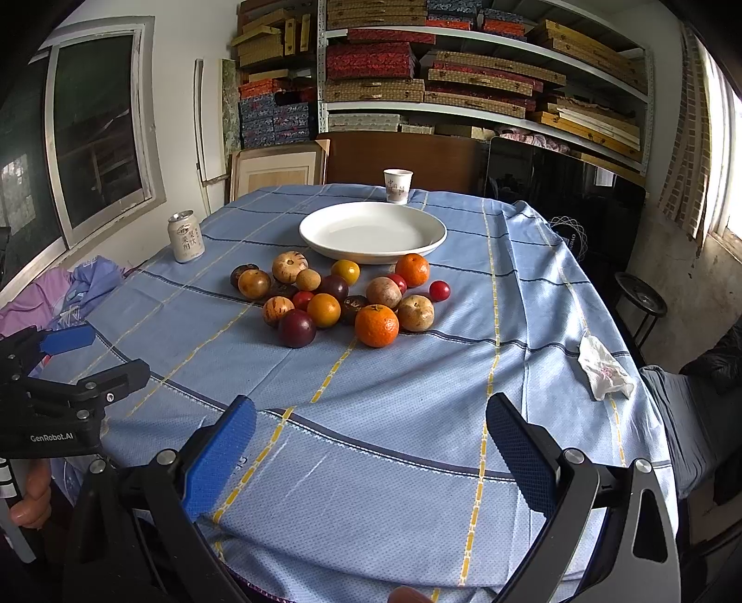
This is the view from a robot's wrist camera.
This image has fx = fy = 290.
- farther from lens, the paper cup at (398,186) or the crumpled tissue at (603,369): paper cup
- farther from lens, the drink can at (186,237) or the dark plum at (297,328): drink can
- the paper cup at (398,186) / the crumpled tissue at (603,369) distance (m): 0.60
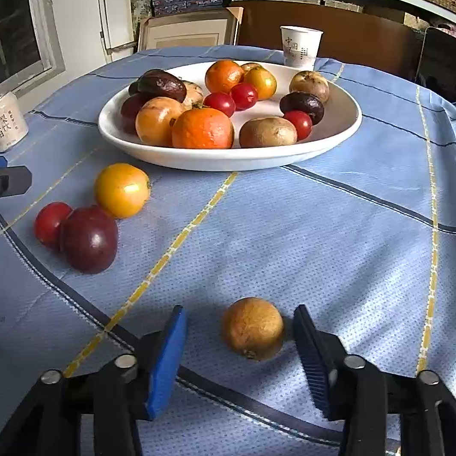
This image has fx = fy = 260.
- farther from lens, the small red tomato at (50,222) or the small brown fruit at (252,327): small red tomato
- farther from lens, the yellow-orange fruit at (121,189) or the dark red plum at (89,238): yellow-orange fruit
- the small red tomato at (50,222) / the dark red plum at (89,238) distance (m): 0.05
